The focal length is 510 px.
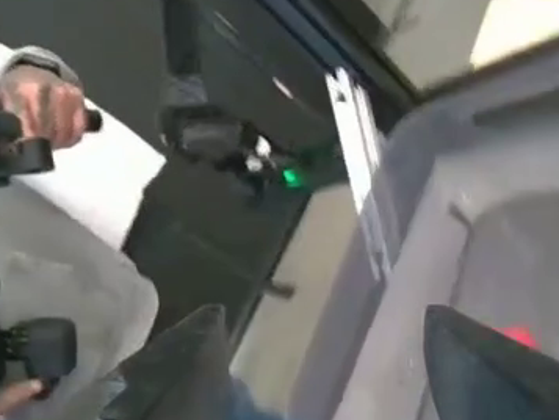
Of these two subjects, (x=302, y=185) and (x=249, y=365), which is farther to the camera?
(x=249, y=365)

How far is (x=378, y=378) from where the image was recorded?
1.017 ft

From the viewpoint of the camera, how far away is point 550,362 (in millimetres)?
76

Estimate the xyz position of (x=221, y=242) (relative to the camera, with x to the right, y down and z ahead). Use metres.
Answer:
(-0.249, 0.140, 2.175)

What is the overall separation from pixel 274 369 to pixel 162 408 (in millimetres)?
1860

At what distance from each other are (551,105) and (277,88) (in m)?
2.27

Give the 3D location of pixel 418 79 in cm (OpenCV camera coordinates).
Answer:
(10.2, -9.5, 37.8)

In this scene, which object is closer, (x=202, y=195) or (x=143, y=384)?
(x=143, y=384)

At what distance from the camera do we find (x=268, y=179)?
59.5 cm

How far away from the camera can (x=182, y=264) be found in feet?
6.79

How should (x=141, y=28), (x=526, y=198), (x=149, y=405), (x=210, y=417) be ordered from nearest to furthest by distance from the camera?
1. (x=149, y=405)
2. (x=210, y=417)
3. (x=526, y=198)
4. (x=141, y=28)

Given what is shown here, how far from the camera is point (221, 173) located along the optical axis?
0.59 meters

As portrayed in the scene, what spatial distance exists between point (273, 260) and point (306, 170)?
5.758 ft

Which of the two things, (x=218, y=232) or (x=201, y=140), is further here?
(x=218, y=232)

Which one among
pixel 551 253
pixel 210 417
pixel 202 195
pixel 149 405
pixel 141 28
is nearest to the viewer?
pixel 149 405

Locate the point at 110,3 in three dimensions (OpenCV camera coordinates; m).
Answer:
(-0.596, -0.723, 1.819)

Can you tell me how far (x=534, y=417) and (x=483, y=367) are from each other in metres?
0.01

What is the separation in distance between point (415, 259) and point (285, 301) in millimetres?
1799

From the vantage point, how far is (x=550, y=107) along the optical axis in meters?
0.26

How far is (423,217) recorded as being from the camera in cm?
31.1

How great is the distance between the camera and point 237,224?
221.9 cm

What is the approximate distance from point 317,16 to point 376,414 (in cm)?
25.6

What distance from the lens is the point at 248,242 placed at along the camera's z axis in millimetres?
2239
